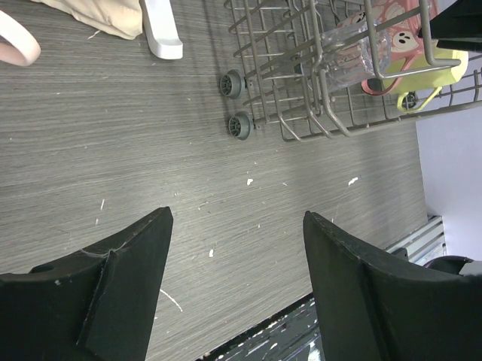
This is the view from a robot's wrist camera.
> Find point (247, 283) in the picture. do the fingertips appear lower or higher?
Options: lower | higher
higher
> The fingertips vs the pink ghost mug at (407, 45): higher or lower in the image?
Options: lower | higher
lower
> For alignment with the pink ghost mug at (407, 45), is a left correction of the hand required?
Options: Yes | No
No
